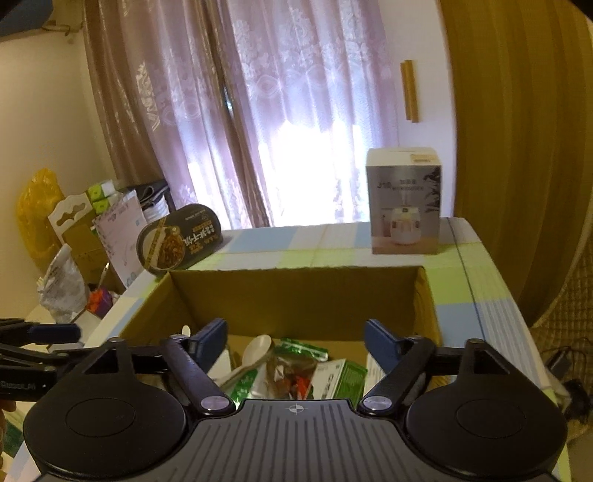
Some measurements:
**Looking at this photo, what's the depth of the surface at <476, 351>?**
0.07 m

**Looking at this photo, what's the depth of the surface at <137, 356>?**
0.08 m

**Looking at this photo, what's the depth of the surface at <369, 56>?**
1.05 m

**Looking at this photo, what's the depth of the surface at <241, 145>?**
1.36 m

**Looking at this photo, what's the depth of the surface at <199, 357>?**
0.09 m

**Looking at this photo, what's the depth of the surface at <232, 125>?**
1.32 m

